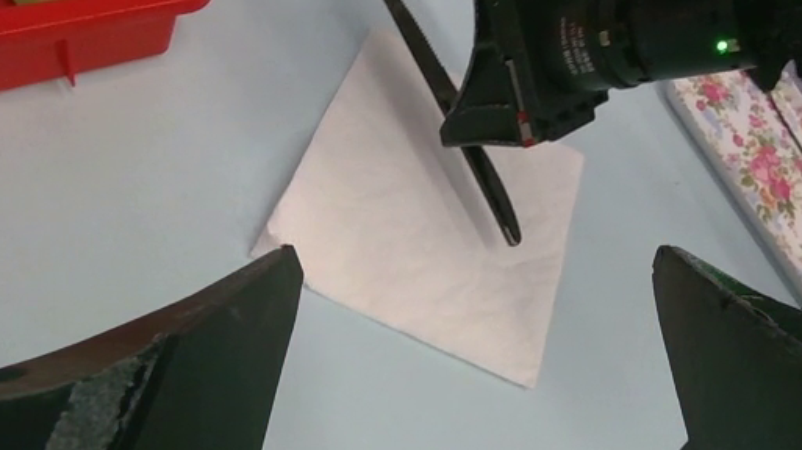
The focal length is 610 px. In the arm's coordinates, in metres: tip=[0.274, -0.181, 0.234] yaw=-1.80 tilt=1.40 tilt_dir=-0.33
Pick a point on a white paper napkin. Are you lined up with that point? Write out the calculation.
White paper napkin: pixel (383, 214)
Spot straight below the gripper: (277, 399)
Offset right in the picture ≈ 0.050 m
Offset up in the picture ≈ 0.120 m
Picture right, in the arm's axes = (cos(yaw), sin(yaw)) = (cos(-1.80), sin(-1.80)) = (-0.227, -0.974)
Picture up, in the arm's axes = (-sin(yaw), cos(yaw)) = (0.974, -0.227)
Move = offset right × picture right + offset up × picture up = 0.050 × (-0.227, -0.974) + 0.120 × (0.974, -0.227) = (0.106, -0.076) m
New position = tip + move = (0.274, -0.181) + (0.106, -0.076) = (0.380, -0.257) m
Length of the move = √(0.106² + (-0.076)²) = 0.130 m
Lined up (within 0.02 m)? 0.130 ≥ 0.02, so no
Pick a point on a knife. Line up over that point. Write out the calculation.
Knife: pixel (438, 82)
Spot straight below the gripper: (277, 399)
Offset right in the picture ≈ 0.069 m
Offset up in the picture ≈ 0.207 m
Picture right, in the arm's axes = (cos(yaw), sin(yaw)) = (cos(-1.80), sin(-1.80)) = (-0.227, -0.974)
Picture up, in the arm's axes = (-sin(yaw), cos(yaw)) = (0.974, -0.227)
Move = offset right × picture right + offset up × picture up = 0.069 × (-0.227, -0.974) + 0.207 × (0.974, -0.227) = (0.186, -0.114) m
New position = tip + move = (0.274, -0.181) + (0.186, -0.114) = (0.460, -0.295) m
Length of the move = √(0.186² + (-0.114)²) = 0.218 m
Lined up to begin with (within 0.02 m)? 0.218 ≥ 0.02, so no
